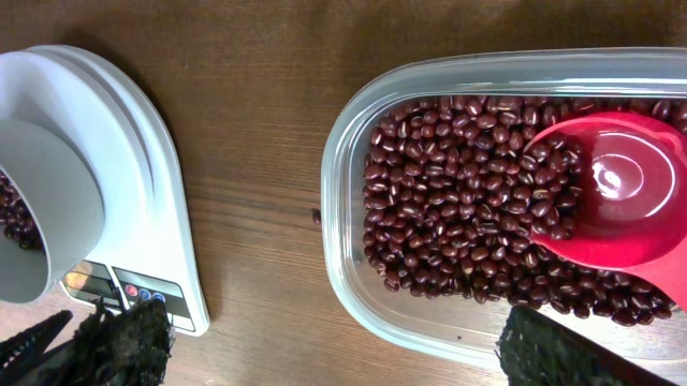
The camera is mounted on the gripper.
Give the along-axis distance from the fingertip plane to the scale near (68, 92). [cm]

13.7cm.

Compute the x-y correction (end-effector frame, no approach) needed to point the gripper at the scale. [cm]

Left 16.2cm, then up 4.0cm.

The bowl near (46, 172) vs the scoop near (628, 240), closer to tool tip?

The scoop.

